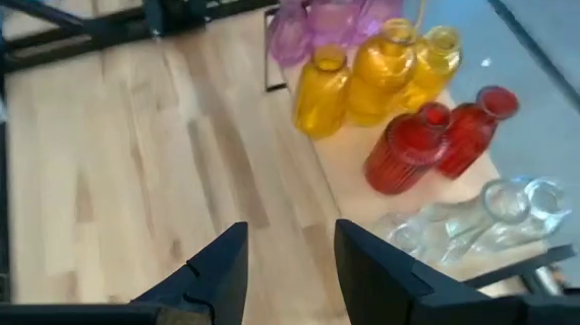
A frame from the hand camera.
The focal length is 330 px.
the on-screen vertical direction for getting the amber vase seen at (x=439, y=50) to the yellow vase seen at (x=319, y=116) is down
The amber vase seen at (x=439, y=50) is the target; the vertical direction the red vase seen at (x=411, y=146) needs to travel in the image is up.
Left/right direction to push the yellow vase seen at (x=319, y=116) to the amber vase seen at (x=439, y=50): right.
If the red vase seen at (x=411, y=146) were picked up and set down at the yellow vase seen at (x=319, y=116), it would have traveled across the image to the left.
